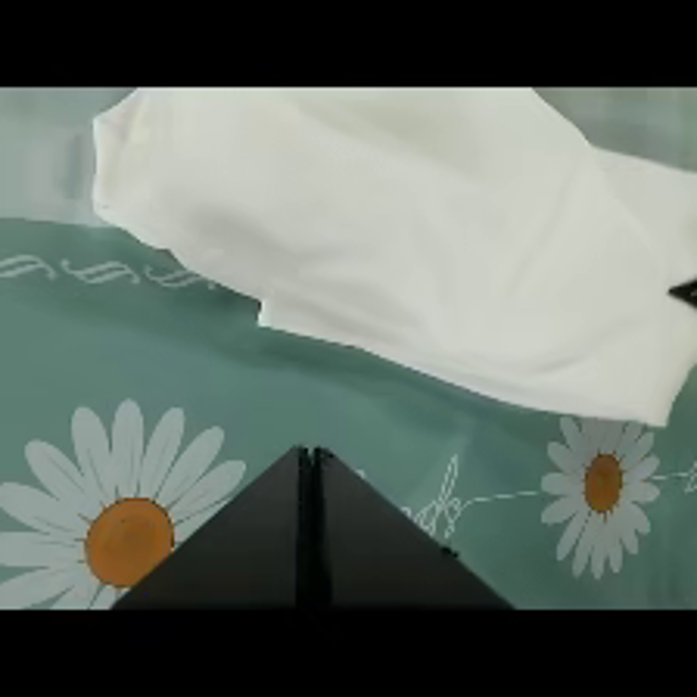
Which one's nearer, point (x=70, y=527) or point (x=617, y=561)? Tell me briefly.
Answer:
That would be point (x=70, y=527).
How much farther off is point (x=368, y=452) than point (x=144, y=157)? Tell me briefly.
Answer:
2.7 inches more distance.
Point (x=138, y=132) closer than point (x=418, y=412)? Return a boolean.
Answer:
True
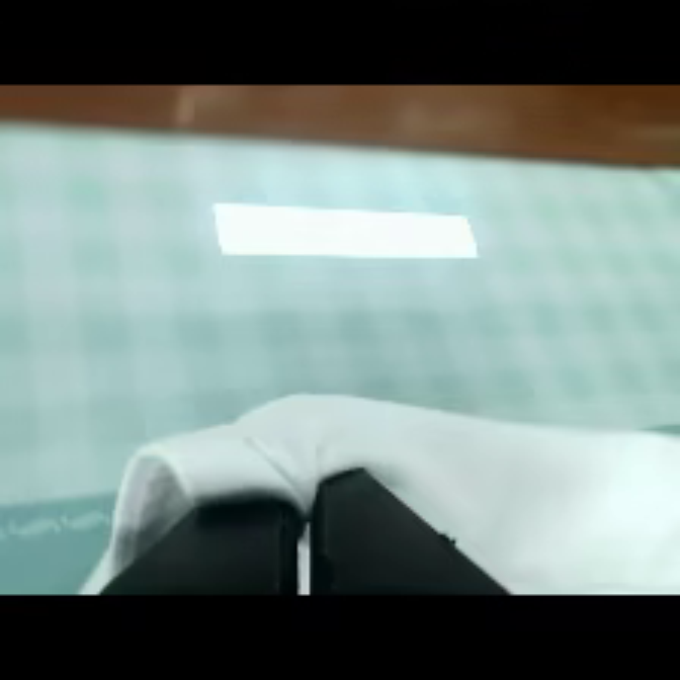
Which one's nearer, point (x=338, y=268) or point (x=156, y=368)? Tell me briefly.
Answer:
That would be point (x=156, y=368).
How much farther off is point (x=396, y=332) than point (x=22, y=423)? Tell me briefly.
Answer:
6.8 inches more distance.
Point (x=569, y=247) closer than point (x=305, y=311)? Return a boolean.
Answer:
False
